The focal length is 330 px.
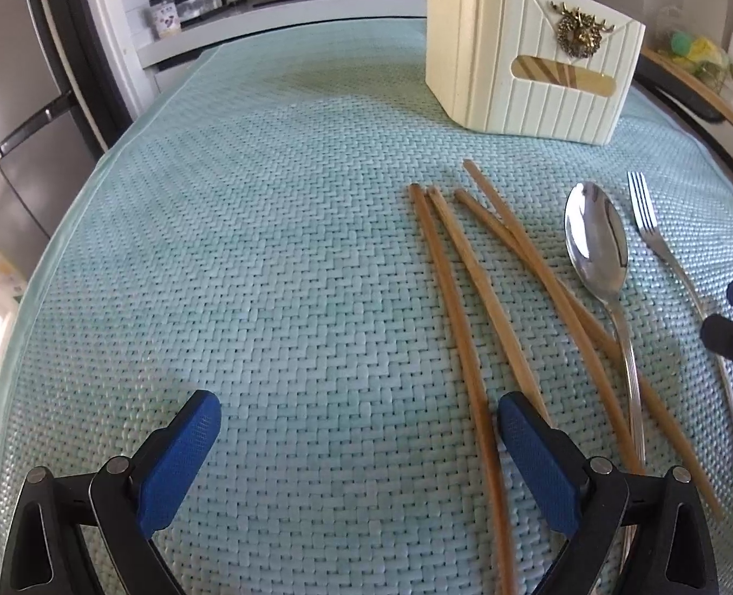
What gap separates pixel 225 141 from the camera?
0.228 m

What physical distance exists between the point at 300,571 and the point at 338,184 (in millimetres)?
187

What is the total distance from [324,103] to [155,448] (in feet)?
0.892

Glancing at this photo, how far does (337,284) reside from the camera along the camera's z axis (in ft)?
0.478

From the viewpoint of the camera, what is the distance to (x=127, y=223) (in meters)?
0.184

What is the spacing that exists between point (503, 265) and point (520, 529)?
0.373 feet

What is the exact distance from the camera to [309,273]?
15.0 cm

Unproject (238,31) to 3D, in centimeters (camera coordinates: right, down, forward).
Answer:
(-24.4, -52.1, 46.1)

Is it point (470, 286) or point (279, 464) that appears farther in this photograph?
point (470, 286)

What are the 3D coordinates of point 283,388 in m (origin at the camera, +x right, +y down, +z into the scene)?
(-0.031, 0.034, 0.120)

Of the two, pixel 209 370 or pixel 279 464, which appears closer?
pixel 279 464

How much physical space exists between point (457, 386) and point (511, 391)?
22mm

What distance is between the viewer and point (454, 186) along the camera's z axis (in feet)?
0.591

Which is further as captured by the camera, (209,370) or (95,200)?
(95,200)

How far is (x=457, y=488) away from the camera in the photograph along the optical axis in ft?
0.319

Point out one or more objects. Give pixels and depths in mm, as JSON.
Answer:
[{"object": "shiny metal spoon", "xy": [595, 244], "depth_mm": 133}, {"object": "blue woven mat", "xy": [251, 265], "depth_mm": 155}]

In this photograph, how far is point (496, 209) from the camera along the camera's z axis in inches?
6.67

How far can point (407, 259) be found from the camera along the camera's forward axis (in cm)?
15.2
